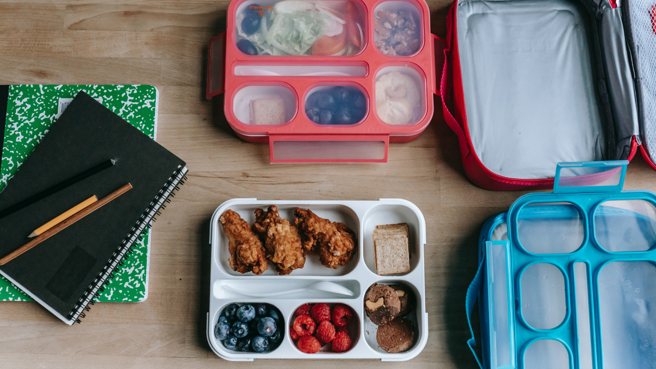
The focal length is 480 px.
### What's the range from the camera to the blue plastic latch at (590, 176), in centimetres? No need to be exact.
50 centimetres

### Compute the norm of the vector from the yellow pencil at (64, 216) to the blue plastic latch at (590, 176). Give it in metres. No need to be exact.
0.56 metres

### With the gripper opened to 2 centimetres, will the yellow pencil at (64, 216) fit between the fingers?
yes

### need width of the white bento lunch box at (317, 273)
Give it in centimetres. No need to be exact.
24 centimetres

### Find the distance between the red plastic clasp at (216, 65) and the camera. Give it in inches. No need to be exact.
23 inches

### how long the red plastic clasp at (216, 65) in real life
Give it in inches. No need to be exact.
3 inches

